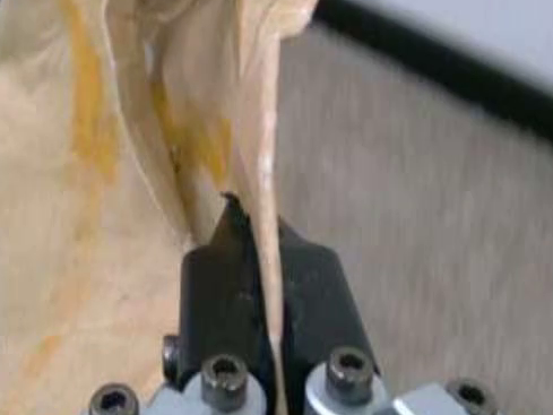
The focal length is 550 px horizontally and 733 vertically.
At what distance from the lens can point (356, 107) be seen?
61.1cm

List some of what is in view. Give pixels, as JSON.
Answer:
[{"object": "brown paper bag", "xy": [109, 170]}]

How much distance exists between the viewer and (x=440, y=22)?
639 millimetres

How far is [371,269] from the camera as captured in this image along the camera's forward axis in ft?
1.643

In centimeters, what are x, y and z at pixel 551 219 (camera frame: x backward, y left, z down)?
(-54.3, -24.8, 1.0)

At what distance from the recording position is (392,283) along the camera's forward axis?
19.47 inches

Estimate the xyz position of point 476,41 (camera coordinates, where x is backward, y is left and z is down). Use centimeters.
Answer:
(-62.5, -20.9, -13.2)

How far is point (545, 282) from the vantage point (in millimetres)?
505

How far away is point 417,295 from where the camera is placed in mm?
489

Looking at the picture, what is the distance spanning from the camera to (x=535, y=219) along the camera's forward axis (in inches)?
21.34

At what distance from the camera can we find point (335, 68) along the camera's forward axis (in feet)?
2.110

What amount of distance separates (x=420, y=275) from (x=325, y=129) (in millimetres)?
158
